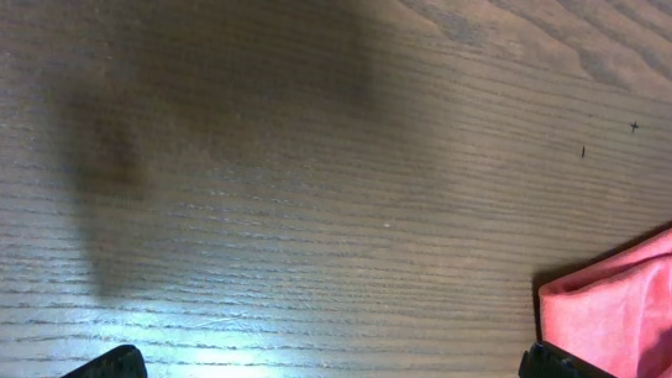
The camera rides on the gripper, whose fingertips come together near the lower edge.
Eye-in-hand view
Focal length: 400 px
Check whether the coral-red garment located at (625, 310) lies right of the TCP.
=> Yes.
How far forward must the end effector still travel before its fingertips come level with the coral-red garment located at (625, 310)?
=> 4.0 inches.
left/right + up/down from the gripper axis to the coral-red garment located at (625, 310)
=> Right: 6.2 inches, then down: 2.5 inches.
